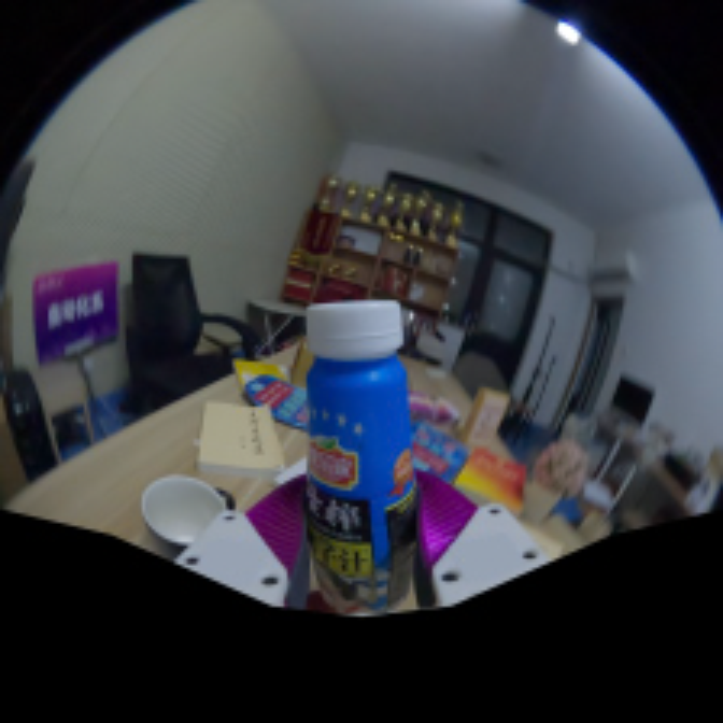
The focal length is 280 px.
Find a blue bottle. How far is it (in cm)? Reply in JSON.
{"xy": [359, 508], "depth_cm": 9.1}
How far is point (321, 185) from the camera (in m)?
2.858
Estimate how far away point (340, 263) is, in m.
3.087
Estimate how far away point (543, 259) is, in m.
2.964
